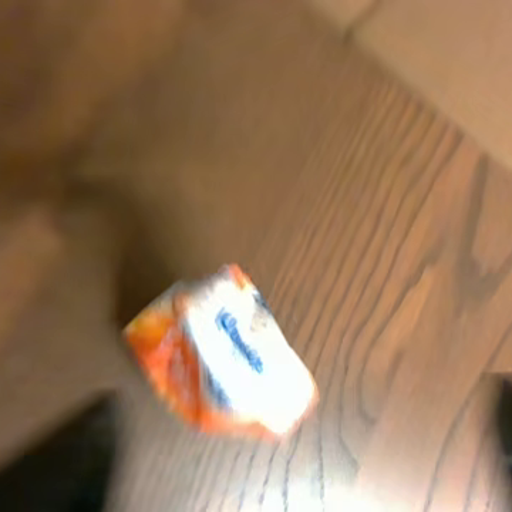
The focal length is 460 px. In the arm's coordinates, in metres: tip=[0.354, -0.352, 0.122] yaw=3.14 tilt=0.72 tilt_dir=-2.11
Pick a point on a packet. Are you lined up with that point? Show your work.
Packet: pixel (198, 329)
Going straight down, the gripper lands at: (180, 373)
Gap right in the picture ≈ -0.003 m
Gap up in the picture ≈ 0.019 m
Picture right, in the arm's axes = (cos(yaw), sin(yaw)) = (cos(3.14), sin(3.14)) = (-1.000, 0.002)
Picture up, in the arm's axes = (-sin(yaw), cos(yaw)) = (-0.002, -1.000)
Move = gap right · picture right + gap up · picture up = -0.003 · (-1.000, 0.002) + 0.019 · (-0.002, -1.000) = (0.003, -0.019) m
Goal = tip + move = (0.354, -0.352) + (0.003, -0.019) = (0.357, -0.371) m
Length of the move = √(0.003² + (-0.019)²) = 0.019 m
Lined up (within 0.02 m)? 0.019 < 0.02, so yes
